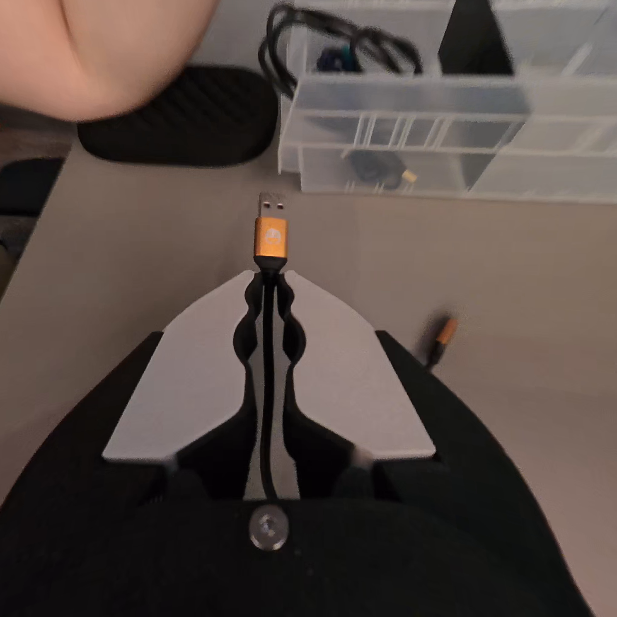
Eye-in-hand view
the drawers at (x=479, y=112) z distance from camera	20.4 cm.
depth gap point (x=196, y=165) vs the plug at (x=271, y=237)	14.0 cm.
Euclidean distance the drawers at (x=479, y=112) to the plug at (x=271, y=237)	15.8 cm.
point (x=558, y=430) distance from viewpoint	21.5 cm.
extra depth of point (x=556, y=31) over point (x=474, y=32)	6.2 cm.
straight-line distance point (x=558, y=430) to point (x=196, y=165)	32.1 cm.
